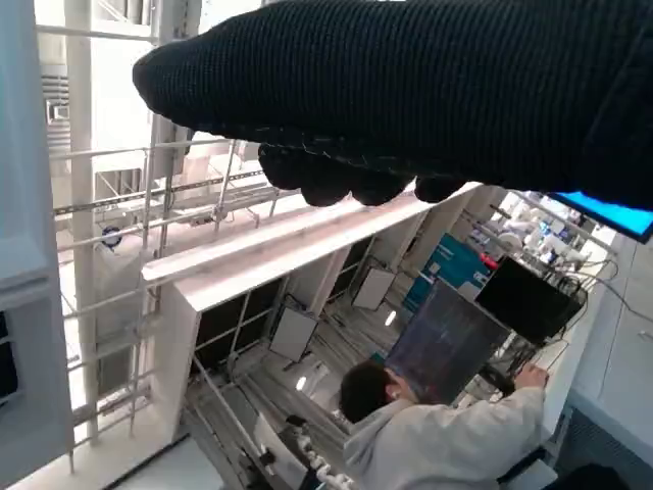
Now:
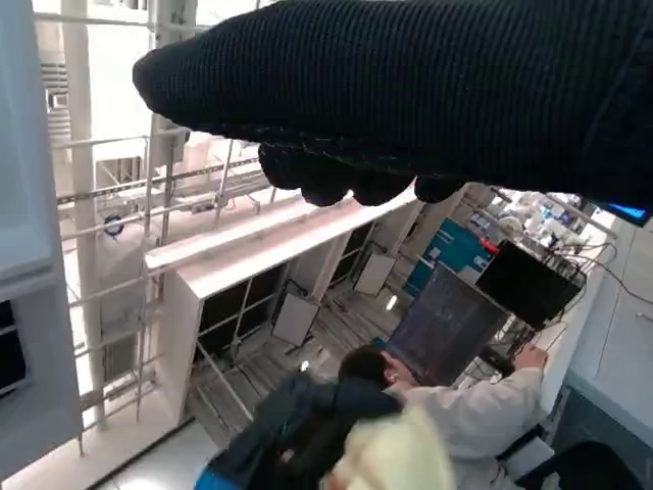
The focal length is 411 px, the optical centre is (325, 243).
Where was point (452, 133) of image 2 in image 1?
on the gripper
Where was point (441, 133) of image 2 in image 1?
on the gripper
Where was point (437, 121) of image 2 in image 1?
on the gripper
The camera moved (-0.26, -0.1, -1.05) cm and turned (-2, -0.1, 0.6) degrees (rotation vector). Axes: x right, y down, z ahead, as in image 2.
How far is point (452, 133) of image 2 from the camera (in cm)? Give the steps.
Same point in image 1: it moves with the camera, so can't triangulate
Estimated depth ≈ 5.5 cm
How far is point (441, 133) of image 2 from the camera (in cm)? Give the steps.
Same point in image 1: it moves with the camera, so can't triangulate
Estimated depth ≈ 5.5 cm
